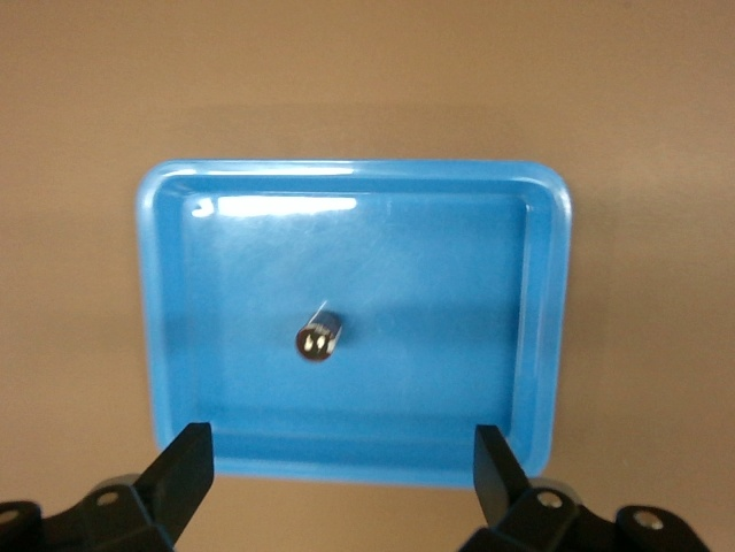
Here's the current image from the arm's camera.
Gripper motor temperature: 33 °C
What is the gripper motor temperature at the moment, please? It is 33 °C.
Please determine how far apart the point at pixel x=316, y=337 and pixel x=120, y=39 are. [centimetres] about 28.2 centimetres
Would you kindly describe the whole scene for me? A blue rectangular tray with rounded corners rests on a plain tan surface. Inside it is a single small, dark, shiny cylindrical object. Two black gripper fingers reach in from the bottom corners of the view.
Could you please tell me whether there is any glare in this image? Yes, there are bright white reflections near the upper left.
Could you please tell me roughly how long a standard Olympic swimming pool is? A standard Olympic swimming pool is 50 metres long.
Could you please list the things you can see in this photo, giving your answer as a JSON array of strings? ["blue tray", "small shiny cylindrical object", "two black gripper fingers", "plain tan surface"]
